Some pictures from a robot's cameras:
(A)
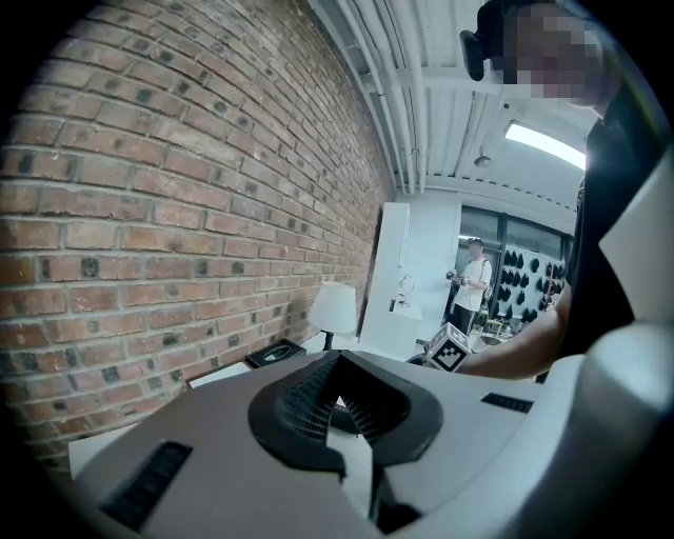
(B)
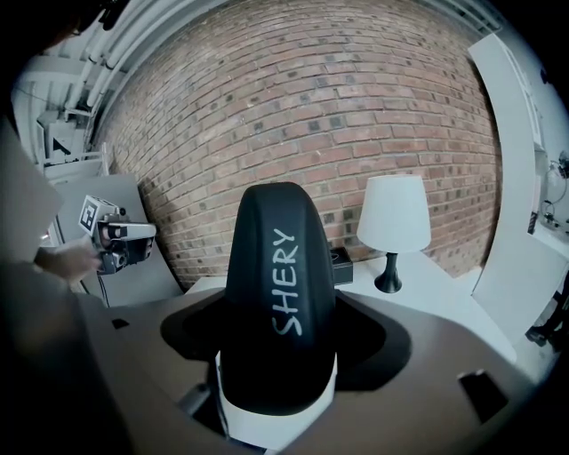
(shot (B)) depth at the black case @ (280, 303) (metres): 0.073
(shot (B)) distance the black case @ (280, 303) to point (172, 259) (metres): 1.073
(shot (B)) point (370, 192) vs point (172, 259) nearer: point (370, 192)
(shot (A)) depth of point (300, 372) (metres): 0.080
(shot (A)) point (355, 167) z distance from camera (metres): 0.993
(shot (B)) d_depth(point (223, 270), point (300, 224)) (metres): 0.612
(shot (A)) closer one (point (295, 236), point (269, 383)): point (269, 383)
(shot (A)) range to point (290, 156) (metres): 0.505
